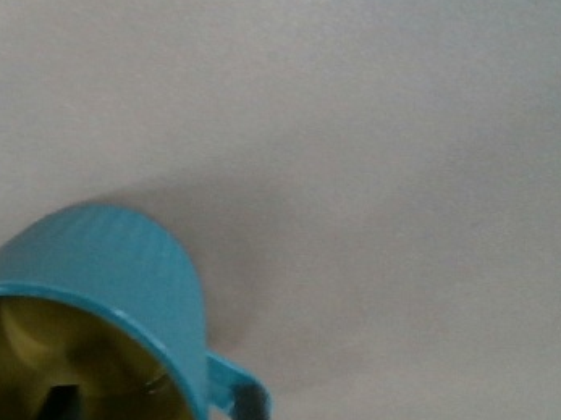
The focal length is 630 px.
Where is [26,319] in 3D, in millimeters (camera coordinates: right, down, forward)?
(-83, 36, 197)

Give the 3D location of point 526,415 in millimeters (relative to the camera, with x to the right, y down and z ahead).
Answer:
(90, 76, 246)

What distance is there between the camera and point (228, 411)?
0.186m

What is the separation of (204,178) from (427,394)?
115mm

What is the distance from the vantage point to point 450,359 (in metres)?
0.238

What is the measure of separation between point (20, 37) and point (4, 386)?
11.2 cm

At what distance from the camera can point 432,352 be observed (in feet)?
0.778

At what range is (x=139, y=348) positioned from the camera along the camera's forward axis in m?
0.206

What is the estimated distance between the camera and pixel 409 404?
0.240m

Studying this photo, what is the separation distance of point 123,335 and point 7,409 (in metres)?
0.043

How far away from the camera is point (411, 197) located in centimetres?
22.5

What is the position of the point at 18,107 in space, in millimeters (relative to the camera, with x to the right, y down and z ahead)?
(-88, -35, 201)

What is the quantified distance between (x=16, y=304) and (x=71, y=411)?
0.209ft

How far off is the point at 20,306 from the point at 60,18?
96 millimetres

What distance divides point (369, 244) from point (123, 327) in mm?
117

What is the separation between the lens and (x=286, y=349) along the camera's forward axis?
0.756 feet

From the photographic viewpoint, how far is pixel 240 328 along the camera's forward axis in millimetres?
226

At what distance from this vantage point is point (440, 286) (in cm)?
23.3
